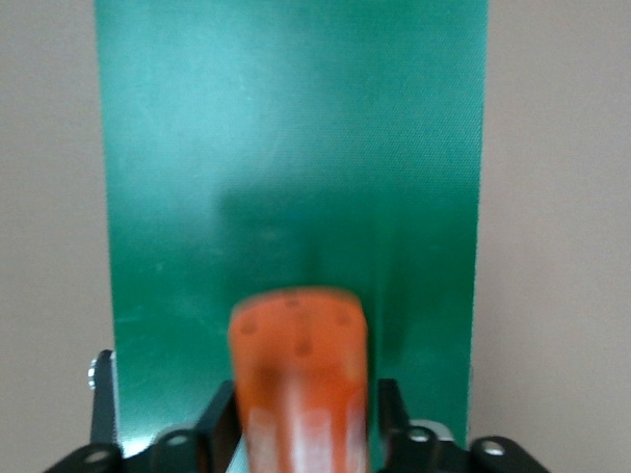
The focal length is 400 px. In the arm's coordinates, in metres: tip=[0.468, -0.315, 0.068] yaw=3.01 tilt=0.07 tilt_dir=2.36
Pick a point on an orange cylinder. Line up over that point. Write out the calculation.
Orange cylinder: at (299, 388)
Where the gripper would land: (310, 400)
Error right in the image ≈ -0.002 m
Error up in the image ≈ 0.025 m
Image right, in the arm's axes = (cos(yaw), sin(yaw)) = (cos(3.01), sin(3.01)) = (-0.991, 0.131)
Image up, in the arm's axes = (-sin(yaw), cos(yaw)) = (-0.131, -0.991)
Move = error right × image right + error up × image up = -0.002 × (-0.991, 0.131) + 0.025 × (-0.131, -0.991) = (-0.001, -0.025) m
Goal = tip + move = (0.468, -0.315) + (-0.001, -0.025) = (0.467, -0.340) m
Length of the move = √((-0.001)² + (-0.025)²) = 0.025 m
Lined up before moving (within 0.02 m)? 0.025 ≥ 0.02, so no
